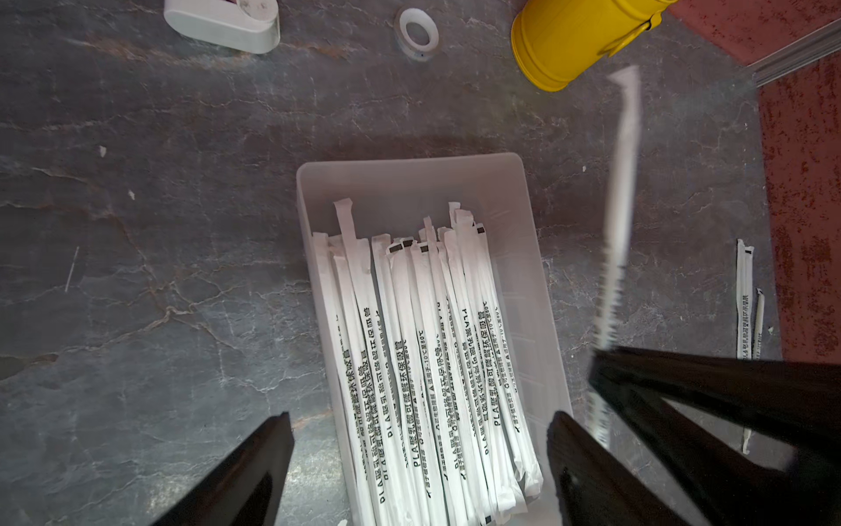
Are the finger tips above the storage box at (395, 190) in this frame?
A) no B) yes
A

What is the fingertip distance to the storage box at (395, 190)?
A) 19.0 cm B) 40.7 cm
A

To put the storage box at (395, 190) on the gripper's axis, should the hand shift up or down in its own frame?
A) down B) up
B

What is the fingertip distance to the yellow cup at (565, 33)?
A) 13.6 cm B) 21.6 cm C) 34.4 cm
C

